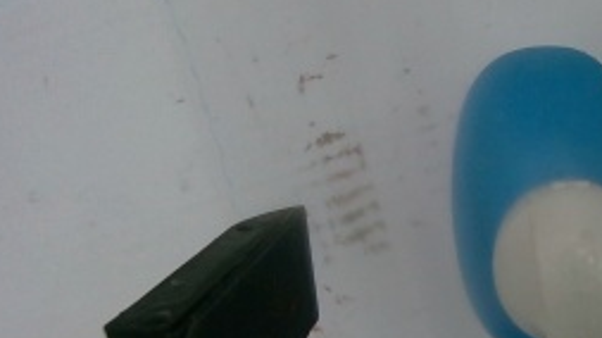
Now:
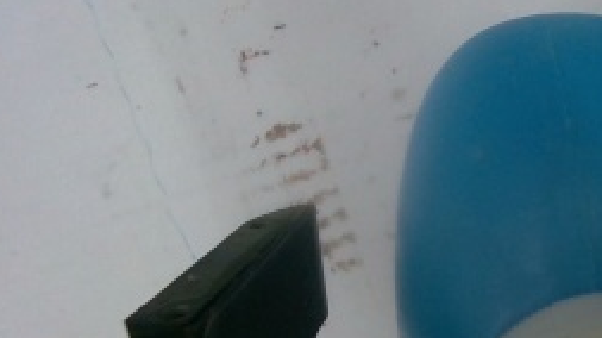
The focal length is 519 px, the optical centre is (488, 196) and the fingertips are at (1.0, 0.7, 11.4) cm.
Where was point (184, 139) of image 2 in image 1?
[250, 144]
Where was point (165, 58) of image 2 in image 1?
[239, 80]
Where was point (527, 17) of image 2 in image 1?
[528, 48]
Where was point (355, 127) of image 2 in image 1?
[388, 135]
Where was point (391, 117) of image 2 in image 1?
[417, 128]
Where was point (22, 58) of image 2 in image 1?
[127, 79]
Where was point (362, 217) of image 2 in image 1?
[392, 209]
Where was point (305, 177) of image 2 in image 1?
[347, 175]
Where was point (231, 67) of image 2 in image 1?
[292, 88]
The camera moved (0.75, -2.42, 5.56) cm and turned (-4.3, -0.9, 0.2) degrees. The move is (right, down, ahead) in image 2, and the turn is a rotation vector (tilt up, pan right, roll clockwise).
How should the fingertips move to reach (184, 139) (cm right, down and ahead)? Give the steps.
Match in image 1: (250, 144)
Lens distortion: small
With the camera's turn undone = (250, 144) rotated by (4.3, 0.9, -0.2) degrees = (257, 106)
Parallax in x = 257 - 184 = 73 px
Pixels from centre = 257 - 488 = -231 px
Depth = (focal length * move right - pixels from centre * move ahead) / parallax = (519 * 0.75 - (-231) * 5.56) / 73 = (389.25 - (-1284.36)) / 73 = 1673.61 / 73 = 22.9 cm
Right of the camera ≈ -13.6 cm
Down from the camera ≈ -2.6 cm
Offset = (right, down, depth) - fingertips = (-13.6, -2.6, 22.9) - (1.0, 0.7, 11.4) = (-14.6, -3.3, 11.5) cm
Between the fingers? no
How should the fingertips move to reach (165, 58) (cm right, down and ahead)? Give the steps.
Match in image 1: (239, 80)
Lens distortion: small
With the camera's turn undone = (239, 80) rotated by (4.3, 0.9, -0.2) degrees = (244, 40)
Parallax in x = 244 - 165 = 79 px
Pixels from centre = 244 - 488 = -244 px
Depth = (focal length * move right - pixels from centre * move ahead) / parallax = (519 * 0.75 - (-244) * 5.56) / 79 = (389.25 - (-1356.64)) / 79 = 1745.89 / 79 = 22.1 cm
Right of the camera ≈ -13.9 cm
Down from the camera ≈ -6.0 cm
Offset = (right, down, depth) - fingertips = (-13.9, -6.0, 22.1) - (1.0, 0.7, 11.4) = (-14.9, -6.7, 10.7) cm
Between the fingers? no
